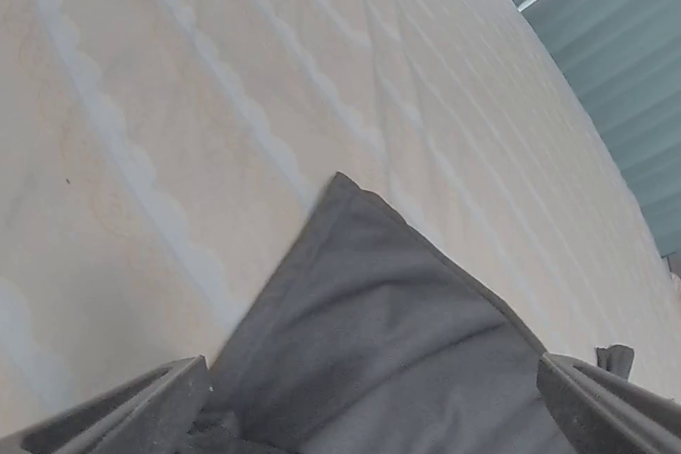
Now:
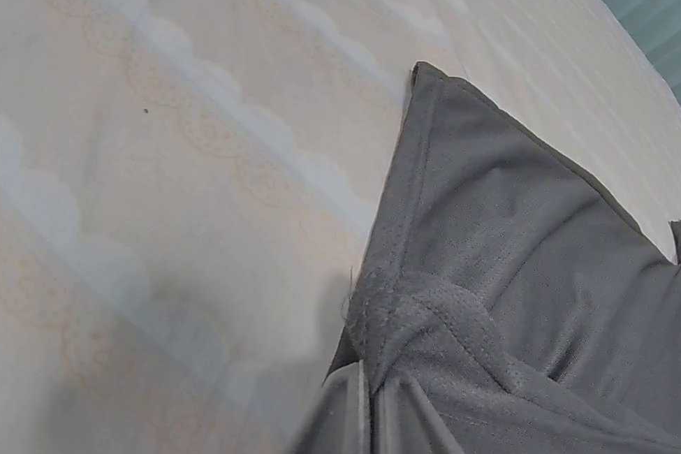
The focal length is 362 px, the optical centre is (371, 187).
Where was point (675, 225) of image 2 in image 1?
[601, 352]
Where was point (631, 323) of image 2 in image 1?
[508, 451]
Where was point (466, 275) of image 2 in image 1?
[316, 383]
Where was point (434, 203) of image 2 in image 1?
[303, 312]
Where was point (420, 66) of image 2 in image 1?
[337, 177]
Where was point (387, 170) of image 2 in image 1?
[270, 273]
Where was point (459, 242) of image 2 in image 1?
[320, 351]
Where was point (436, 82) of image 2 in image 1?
[346, 195]
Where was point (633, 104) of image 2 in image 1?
[587, 223]
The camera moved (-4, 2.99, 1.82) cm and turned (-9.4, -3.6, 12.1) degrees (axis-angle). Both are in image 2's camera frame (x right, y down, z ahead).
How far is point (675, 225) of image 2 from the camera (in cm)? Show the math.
In image 1: (601, 352)
Lens distortion: too large to triangulate
Depth ≈ 38.7 cm
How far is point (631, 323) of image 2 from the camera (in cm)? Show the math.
In image 1: (508, 451)
Lens distortion: too large to triangulate
Depth ≈ 21.9 cm
